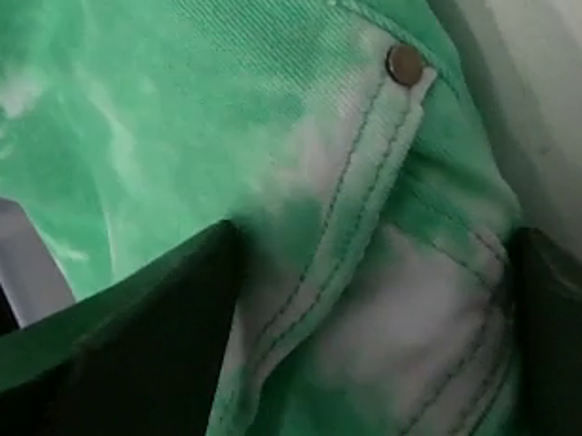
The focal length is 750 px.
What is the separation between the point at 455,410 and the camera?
0.13 m

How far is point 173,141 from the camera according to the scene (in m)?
0.15

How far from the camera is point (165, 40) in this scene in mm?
141

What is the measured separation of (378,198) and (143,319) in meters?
0.04

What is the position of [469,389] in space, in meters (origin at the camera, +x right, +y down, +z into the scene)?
(0.031, 0.030, 0.129)

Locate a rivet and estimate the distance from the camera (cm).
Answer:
[406, 63], 12.2 cm

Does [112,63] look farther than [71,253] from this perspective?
No

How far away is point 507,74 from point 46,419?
0.338ft

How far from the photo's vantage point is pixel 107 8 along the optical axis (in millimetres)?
150

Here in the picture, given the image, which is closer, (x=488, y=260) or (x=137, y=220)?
(x=488, y=260)

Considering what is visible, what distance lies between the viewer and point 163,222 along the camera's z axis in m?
0.15

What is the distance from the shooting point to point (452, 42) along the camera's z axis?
0.443 feet

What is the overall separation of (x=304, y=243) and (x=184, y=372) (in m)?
0.03

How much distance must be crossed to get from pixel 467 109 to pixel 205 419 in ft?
0.23

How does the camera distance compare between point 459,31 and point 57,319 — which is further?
point 459,31

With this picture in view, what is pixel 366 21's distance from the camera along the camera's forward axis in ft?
0.41

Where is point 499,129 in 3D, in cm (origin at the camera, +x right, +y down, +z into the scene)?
(4.3, -1.8, 14.7)

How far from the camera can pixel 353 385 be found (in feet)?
0.44
